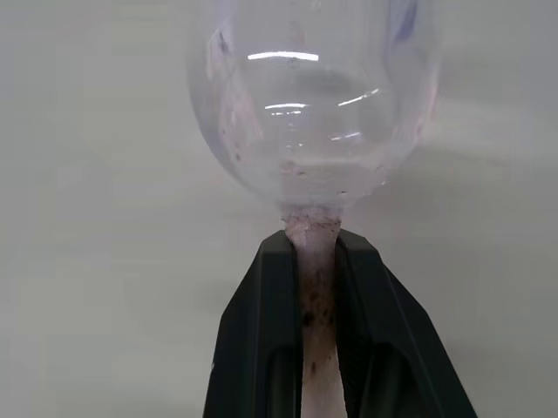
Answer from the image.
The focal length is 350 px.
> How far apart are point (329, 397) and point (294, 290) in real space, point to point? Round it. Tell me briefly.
The actual distance between point (329, 397) and point (294, 290) is close to 3 centimetres.
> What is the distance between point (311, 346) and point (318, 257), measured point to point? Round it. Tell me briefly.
The direct distance between point (311, 346) and point (318, 257) works out to 2 centimetres.
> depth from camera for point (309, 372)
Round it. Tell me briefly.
The depth of point (309, 372) is 8 centimetres.
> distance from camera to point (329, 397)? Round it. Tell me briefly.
In this image, the depth of point (329, 397) is roughly 8 centimetres.
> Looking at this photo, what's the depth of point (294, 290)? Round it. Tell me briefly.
Point (294, 290) appears at a camera distance of 7 centimetres.
